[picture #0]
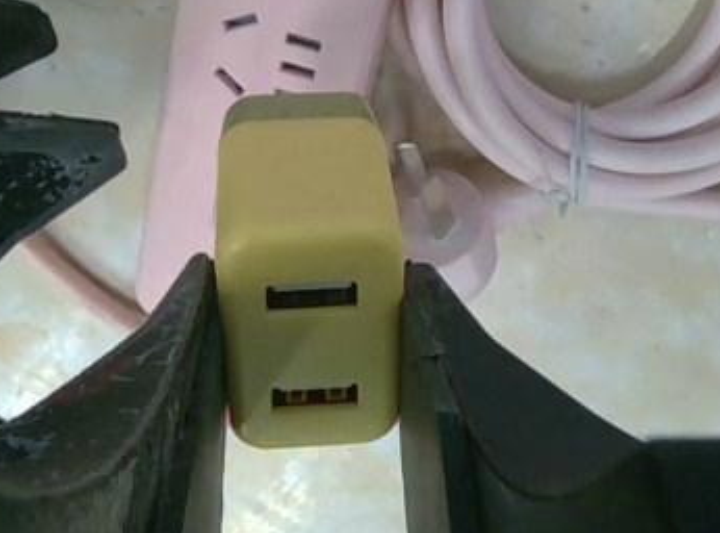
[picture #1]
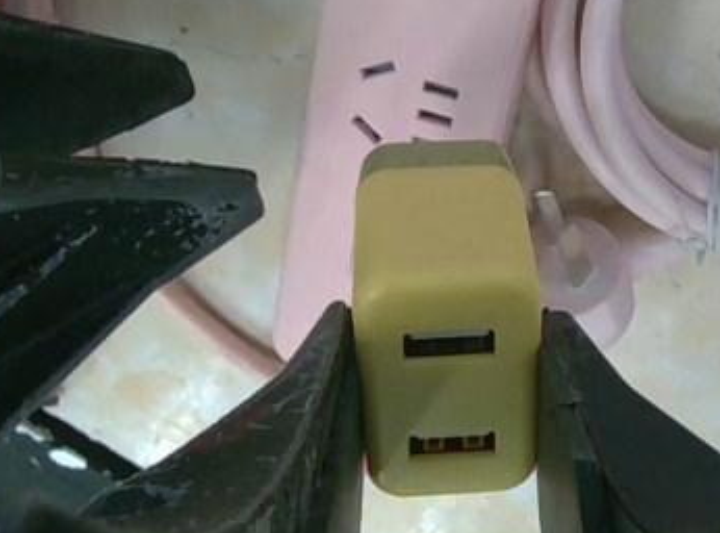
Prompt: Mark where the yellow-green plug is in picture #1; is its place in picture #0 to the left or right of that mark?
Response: left

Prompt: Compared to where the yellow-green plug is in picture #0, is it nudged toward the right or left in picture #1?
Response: right

